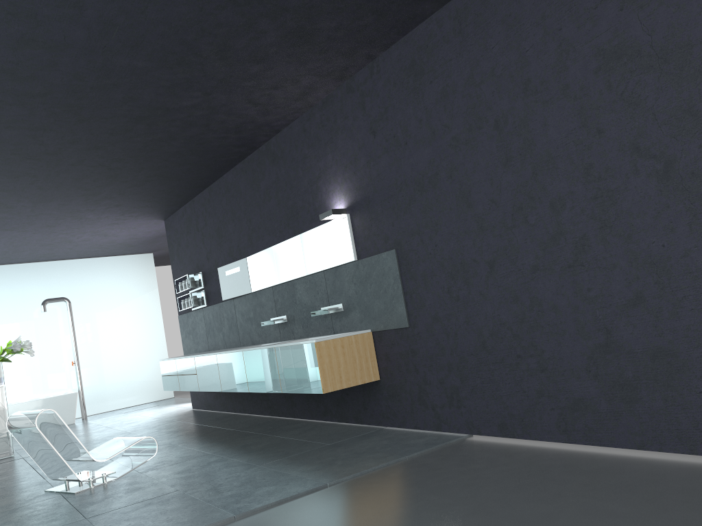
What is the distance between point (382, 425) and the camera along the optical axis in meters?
6.69

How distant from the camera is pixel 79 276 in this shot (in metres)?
14.7

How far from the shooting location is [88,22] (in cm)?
462

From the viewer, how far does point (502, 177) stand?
16.3 ft

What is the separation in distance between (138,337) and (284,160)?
9.15 meters

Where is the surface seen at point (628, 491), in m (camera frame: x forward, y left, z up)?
(3.53, -1.61, -1.25)

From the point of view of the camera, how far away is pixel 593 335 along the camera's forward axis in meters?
4.42

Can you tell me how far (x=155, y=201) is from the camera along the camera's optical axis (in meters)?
10.4

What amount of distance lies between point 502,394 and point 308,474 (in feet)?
5.87

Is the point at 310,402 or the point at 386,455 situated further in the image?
the point at 310,402

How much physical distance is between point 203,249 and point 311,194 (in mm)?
3784

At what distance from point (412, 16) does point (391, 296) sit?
2.67m

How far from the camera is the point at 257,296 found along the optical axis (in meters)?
8.94

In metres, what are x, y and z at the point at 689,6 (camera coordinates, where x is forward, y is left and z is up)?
(3.65, -2.03, 1.62)

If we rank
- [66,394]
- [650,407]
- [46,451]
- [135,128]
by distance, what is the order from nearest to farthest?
1. [650,407]
2. [46,451]
3. [135,128]
4. [66,394]

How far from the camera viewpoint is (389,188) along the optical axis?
243 inches

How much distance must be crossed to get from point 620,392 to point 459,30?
3.20 m

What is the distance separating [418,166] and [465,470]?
2.80 meters

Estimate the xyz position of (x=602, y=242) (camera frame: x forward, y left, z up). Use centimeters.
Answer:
(428, -177, 24)

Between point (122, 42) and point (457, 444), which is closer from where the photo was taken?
point (122, 42)

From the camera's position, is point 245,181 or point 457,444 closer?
point 457,444

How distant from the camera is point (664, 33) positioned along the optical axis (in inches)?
149

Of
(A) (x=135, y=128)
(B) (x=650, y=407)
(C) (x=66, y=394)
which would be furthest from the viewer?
(C) (x=66, y=394)
